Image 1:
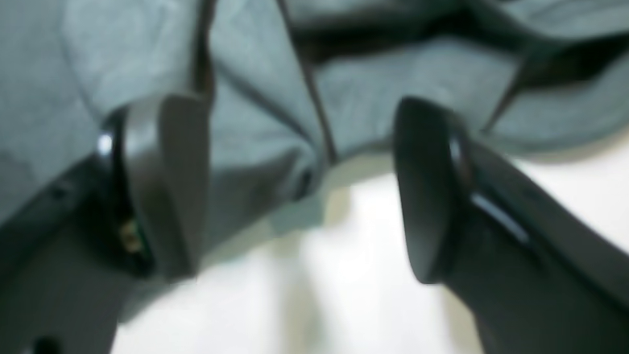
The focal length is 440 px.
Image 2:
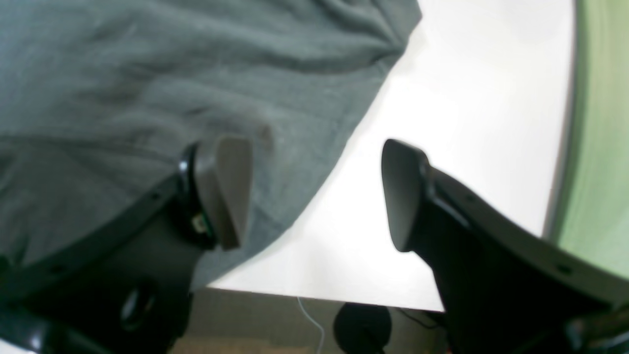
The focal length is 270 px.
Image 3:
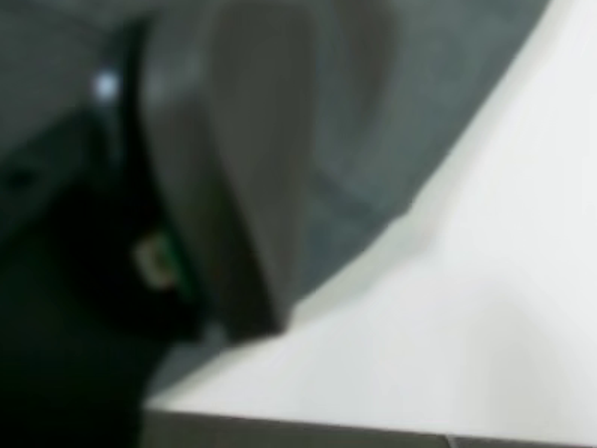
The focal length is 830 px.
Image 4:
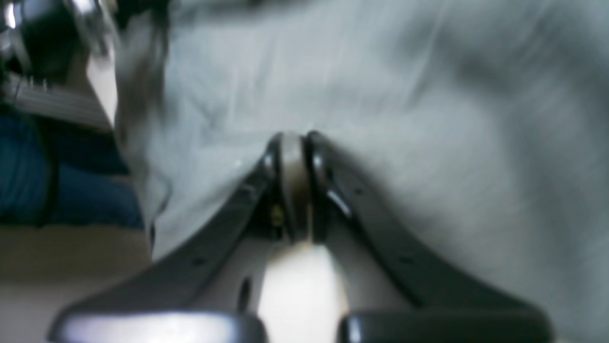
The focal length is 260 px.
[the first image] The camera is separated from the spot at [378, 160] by 16 cm.
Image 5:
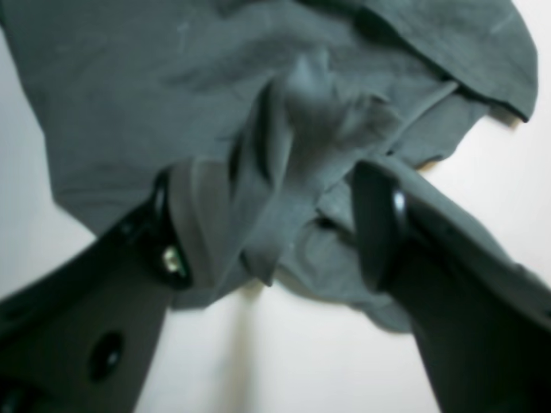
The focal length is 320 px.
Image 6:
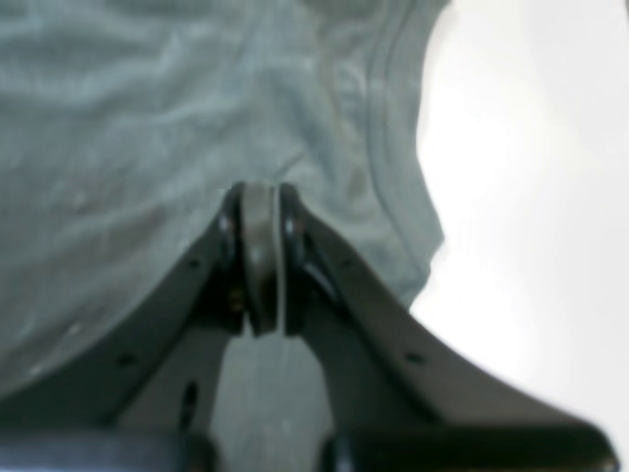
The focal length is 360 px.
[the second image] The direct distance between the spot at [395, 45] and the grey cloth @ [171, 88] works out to 15 cm.
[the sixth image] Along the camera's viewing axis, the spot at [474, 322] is 20 cm out.
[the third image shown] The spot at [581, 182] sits 17 cm from the camera.
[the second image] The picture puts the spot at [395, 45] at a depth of 18 cm.
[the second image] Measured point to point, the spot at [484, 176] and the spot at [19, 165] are 30 cm apart.
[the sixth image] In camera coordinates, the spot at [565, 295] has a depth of 21 cm.
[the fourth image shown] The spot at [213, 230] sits 7 cm from the camera.
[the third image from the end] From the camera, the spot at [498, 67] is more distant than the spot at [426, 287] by 6 cm.
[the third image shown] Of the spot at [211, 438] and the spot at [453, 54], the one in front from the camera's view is the spot at [453, 54].
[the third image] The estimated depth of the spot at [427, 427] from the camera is 18 cm.
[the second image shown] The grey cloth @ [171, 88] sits 16 cm from the camera.
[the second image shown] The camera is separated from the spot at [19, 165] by 14 cm.
